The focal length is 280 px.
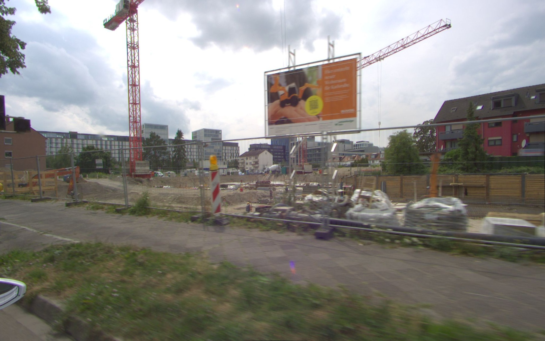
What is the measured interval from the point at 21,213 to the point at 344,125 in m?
10.7

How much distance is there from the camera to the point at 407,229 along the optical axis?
245 inches

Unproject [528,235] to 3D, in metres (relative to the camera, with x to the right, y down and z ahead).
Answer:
(4.54, 1.02, 4.94)

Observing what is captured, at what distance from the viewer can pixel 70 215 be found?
8429mm

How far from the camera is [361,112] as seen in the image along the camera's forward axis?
776 cm

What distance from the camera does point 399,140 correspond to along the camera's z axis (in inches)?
1466

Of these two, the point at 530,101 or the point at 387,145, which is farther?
the point at 530,101

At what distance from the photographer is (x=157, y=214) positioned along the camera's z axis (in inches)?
326

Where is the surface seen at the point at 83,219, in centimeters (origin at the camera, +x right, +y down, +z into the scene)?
(-529, 118, 778)

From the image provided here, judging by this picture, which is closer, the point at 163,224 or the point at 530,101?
the point at 163,224

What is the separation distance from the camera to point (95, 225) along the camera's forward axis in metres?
6.99

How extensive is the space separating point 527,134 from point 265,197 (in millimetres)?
39845

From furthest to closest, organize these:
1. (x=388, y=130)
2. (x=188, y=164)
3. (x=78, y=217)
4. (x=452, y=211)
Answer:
1. (x=78, y=217)
2. (x=188, y=164)
3. (x=452, y=211)
4. (x=388, y=130)

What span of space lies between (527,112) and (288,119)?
49.6m

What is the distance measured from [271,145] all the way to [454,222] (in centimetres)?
409

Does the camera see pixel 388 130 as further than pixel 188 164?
No

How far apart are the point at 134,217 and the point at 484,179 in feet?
121

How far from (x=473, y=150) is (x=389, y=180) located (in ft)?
32.3

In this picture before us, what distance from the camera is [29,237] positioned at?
241 inches

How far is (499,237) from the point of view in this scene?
16.6ft

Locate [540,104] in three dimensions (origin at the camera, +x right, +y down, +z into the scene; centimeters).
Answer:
(3835, -972, 3993)

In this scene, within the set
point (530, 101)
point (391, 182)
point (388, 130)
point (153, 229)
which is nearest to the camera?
point (388, 130)

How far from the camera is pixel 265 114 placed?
9.14 m
